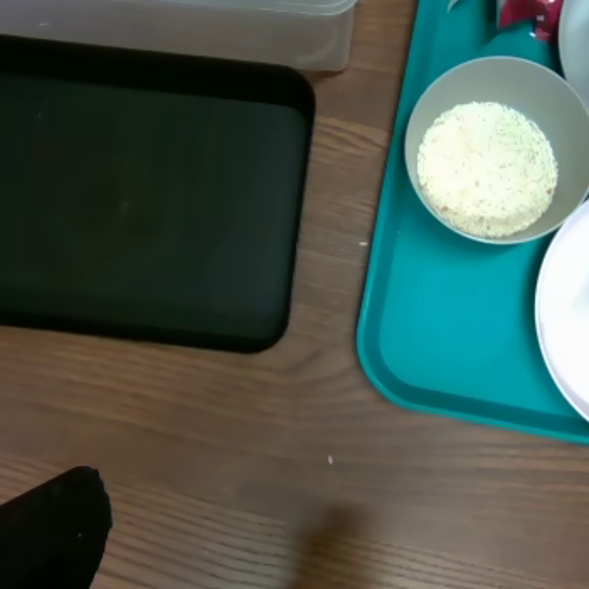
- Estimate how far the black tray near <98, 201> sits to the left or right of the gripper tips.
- Left: 8 inches
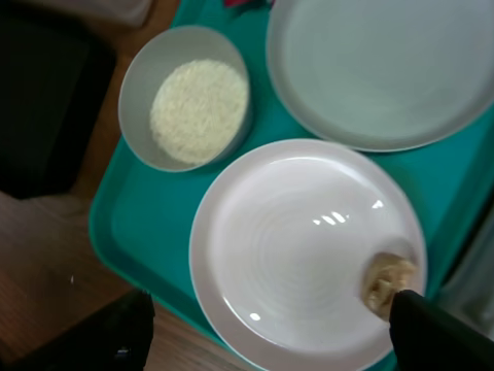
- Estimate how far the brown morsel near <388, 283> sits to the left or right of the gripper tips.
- Right: 3 inches
